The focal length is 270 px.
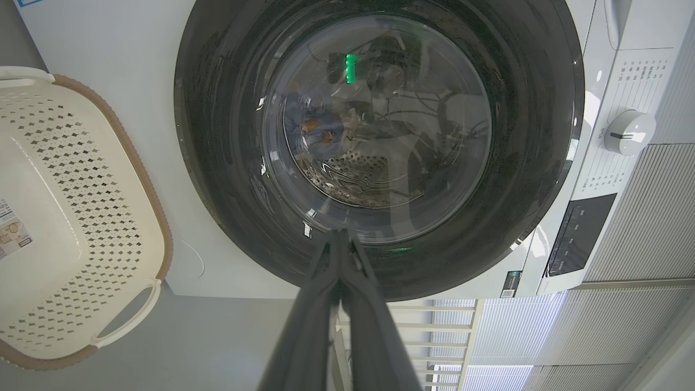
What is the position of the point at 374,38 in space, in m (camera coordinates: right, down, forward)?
(0.031, -0.165, 0.284)

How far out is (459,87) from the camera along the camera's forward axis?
11.80 inches

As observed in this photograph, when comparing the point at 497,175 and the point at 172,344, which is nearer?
the point at 497,175

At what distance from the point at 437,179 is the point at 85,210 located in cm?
49.7

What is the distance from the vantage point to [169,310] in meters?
0.527

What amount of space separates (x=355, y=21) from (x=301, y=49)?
0.066 metres

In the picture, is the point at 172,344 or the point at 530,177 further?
the point at 172,344

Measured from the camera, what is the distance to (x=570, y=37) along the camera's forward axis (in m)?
0.225

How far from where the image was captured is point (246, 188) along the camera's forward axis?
0.333 meters

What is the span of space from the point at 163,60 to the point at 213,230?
0.811 feet

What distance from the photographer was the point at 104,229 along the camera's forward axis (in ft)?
1.216

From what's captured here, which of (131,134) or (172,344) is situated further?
(172,344)

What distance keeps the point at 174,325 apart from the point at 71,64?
1.642 feet

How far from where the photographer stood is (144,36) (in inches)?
11.24

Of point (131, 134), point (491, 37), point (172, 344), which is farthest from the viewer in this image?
point (172, 344)

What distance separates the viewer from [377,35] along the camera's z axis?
0.920 feet

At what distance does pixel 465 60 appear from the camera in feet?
0.899

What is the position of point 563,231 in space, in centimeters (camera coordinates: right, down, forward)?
(29.5, 5.7, 34.8)

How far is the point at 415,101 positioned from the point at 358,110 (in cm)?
7.2

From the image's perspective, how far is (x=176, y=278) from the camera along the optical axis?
0.495m

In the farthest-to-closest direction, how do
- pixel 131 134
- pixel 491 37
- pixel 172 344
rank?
pixel 172 344, pixel 131 134, pixel 491 37

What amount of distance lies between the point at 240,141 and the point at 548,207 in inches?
14.45

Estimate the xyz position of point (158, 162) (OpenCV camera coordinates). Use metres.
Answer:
(-0.265, -0.038, 0.366)
